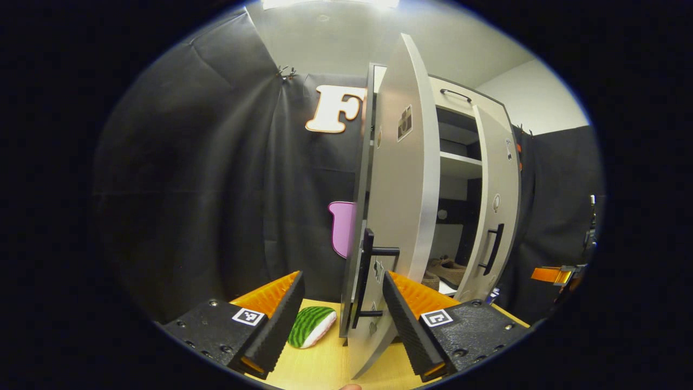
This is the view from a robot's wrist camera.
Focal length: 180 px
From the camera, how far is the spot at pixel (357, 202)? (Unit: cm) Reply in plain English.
The depth of the spot at pixel (357, 202) is 37.7 cm.
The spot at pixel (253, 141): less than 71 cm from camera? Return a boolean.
true
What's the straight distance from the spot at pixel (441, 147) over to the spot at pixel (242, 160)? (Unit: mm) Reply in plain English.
In the real scene, the spot at pixel (441, 147) and the spot at pixel (242, 160) are separated by 775 mm, point to point.
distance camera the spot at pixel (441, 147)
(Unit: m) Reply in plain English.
Along the camera's viewing axis, the spot at pixel (441, 147) is 0.630 m out.
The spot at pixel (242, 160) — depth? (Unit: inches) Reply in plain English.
The spot at pixel (242, 160) sits 20.0 in from the camera.
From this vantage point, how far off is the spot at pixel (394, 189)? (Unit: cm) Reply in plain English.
The z-distance from the camera to the spot at pixel (394, 189) is 18.8 cm.
